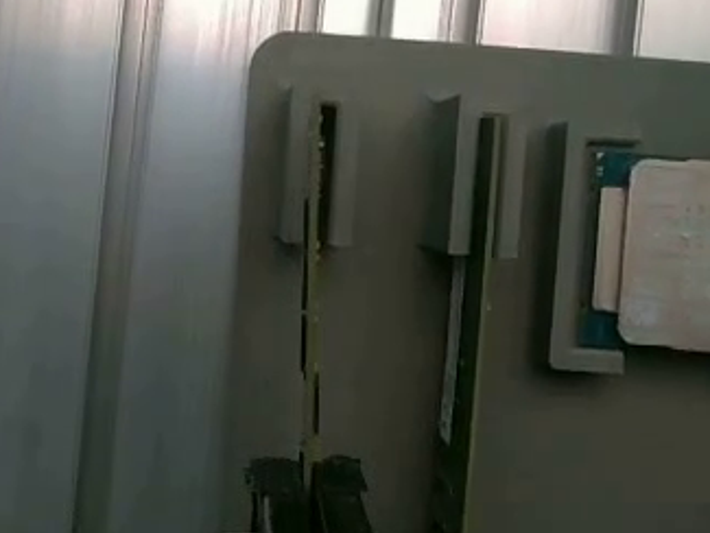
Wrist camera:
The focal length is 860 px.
Question: What's the depth to the point at <381, 309> in centimeters? Just the number.
Answer: 21.3

Question: Kindly provide the distance between the point at <438, 440> and the point at <237, 256>. Answer in centimeters. Just the number.
Answer: 6.5

Question: How far is the point at <438, 440> from where the picture was taken in centimeters? Just the number.
Answer: 21.4

Question: Taking 50 centimeters as the threshold, is the point at <151, 99> beyond it from the camera?
Answer: No.

Question: What's the camera's distance to the point at <116, 274> in centimeters? Just the number.
Answer: 21.0

Question: How far apart, point to point, are the point at <381, 309> and the point at <151, 99> in centimeters? Just the number.
Answer: 7.6

